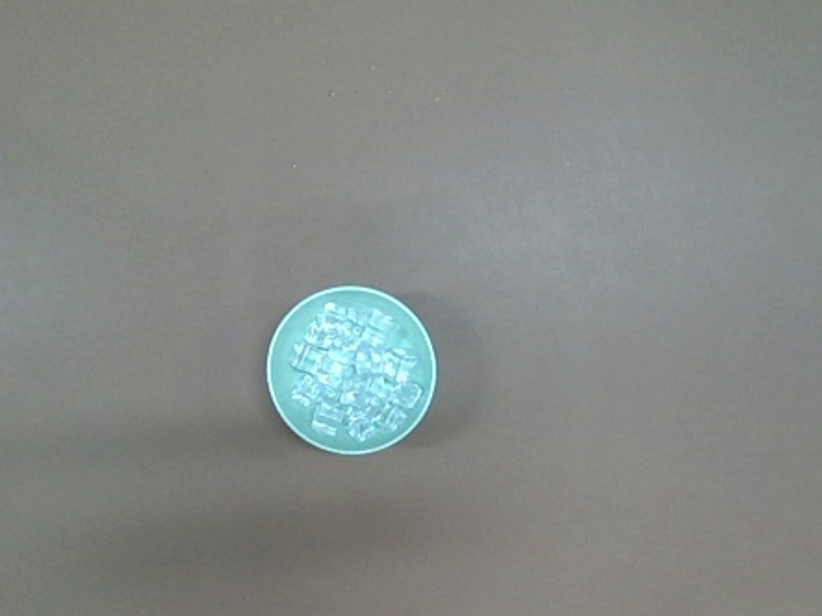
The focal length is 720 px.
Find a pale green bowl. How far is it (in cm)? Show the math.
Position in the image: (411, 336)
Opposite edges: (266, 370), (435, 370)
Size in the image = 435 − 266 = 169 px
Physical size ≈ 13.6 cm
Depth = focal length × physical size / size in the image = 720 × 13.6 / 169 = 57.9 cm
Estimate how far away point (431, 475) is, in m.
0.64
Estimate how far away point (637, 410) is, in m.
0.64
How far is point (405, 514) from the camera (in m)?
0.64
